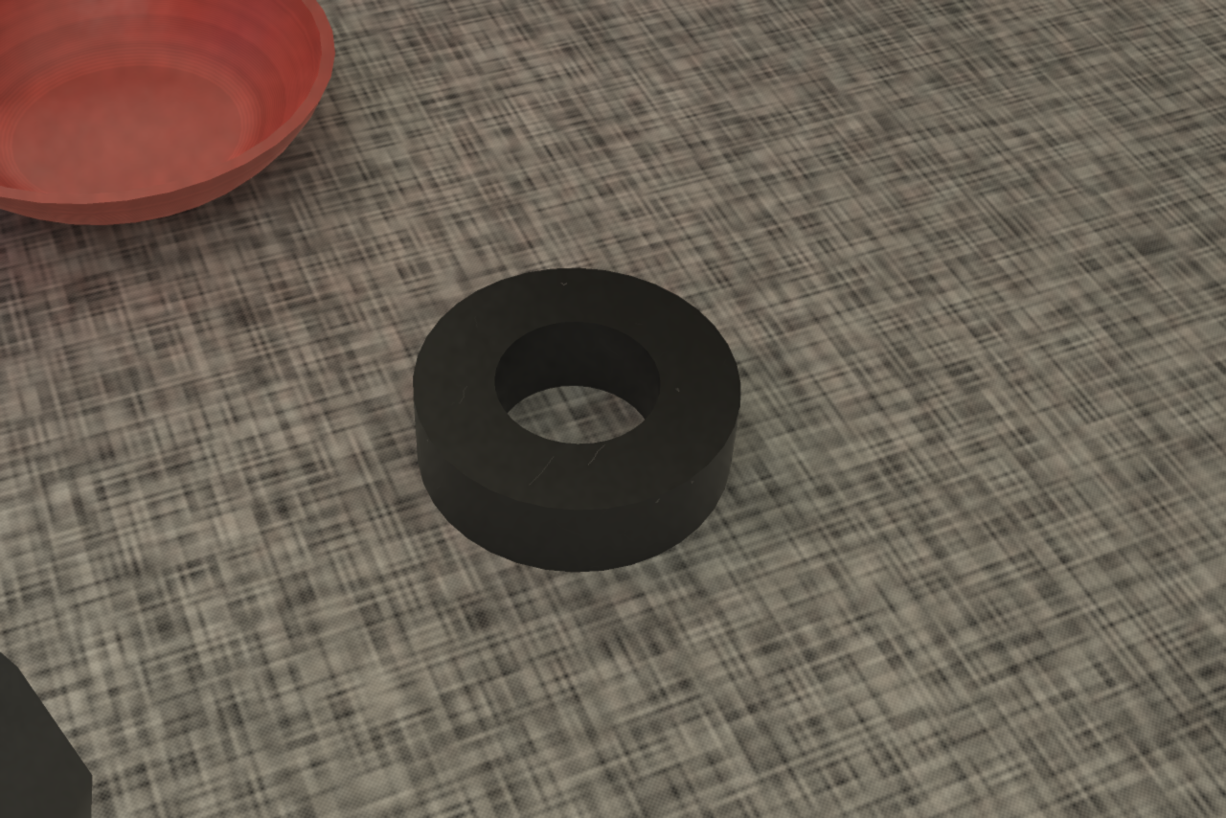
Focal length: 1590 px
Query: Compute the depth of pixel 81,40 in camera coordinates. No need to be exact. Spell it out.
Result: thirty-nine centimetres
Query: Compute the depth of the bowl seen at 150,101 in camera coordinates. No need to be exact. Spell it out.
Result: thirty-eight centimetres
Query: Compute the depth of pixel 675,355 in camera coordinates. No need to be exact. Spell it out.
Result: thirty-one centimetres
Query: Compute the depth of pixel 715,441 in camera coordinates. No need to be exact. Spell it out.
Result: thirty centimetres
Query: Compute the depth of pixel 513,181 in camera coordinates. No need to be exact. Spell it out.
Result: thirty-seven centimetres
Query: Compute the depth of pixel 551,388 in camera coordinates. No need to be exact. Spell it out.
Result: thirty-three centimetres
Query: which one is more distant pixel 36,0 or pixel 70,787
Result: pixel 36,0
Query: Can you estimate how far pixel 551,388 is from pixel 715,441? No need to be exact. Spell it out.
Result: five centimetres
